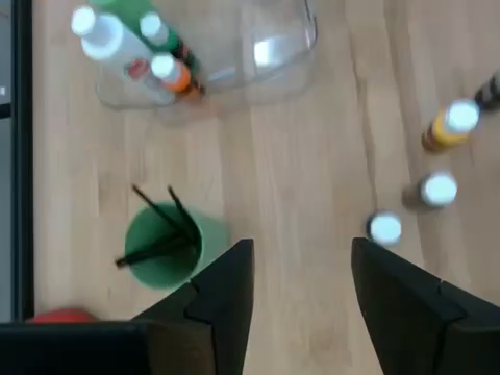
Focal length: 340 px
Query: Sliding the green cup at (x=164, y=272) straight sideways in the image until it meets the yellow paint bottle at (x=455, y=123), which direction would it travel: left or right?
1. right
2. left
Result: 1.
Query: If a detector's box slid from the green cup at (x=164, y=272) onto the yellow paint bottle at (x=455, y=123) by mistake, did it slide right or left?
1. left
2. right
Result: 2.
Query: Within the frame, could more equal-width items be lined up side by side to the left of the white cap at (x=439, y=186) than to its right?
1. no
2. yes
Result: 2.
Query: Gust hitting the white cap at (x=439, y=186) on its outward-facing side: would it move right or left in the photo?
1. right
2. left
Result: 2.
